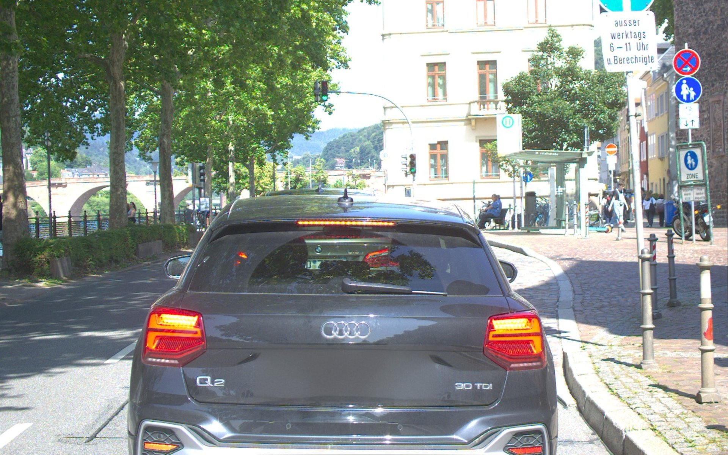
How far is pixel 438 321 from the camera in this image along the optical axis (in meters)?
5.02

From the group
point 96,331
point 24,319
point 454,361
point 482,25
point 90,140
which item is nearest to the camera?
point 454,361

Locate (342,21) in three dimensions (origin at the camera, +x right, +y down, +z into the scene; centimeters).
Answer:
(-63, -670, 4345)

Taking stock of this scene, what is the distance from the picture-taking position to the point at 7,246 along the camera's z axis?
3225 cm

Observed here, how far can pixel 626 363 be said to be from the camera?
10.2 metres

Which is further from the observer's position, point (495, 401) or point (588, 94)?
point (588, 94)

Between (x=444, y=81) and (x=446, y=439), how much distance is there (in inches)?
2550

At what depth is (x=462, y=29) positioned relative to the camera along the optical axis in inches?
2702

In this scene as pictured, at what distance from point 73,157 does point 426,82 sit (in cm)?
2311

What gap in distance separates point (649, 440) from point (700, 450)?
37 cm

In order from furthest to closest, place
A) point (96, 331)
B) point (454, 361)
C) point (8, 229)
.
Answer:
point (8, 229), point (96, 331), point (454, 361)

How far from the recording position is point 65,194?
42.7 meters

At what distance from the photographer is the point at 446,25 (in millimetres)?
68898

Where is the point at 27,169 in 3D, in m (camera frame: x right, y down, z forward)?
(-7.03, -1.12, 27.35)

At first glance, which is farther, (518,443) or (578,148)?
(578,148)

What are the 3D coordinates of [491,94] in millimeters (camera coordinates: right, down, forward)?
(6867, -6762, 68696)

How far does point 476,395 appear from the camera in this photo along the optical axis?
499 centimetres

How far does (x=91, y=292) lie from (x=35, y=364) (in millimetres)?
11152

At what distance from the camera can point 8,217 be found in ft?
107

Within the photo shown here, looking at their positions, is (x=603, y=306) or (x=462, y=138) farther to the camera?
(x=462, y=138)

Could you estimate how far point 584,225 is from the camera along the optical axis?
109 ft

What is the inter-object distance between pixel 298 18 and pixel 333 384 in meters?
39.1

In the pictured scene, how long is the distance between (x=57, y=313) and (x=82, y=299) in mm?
2305
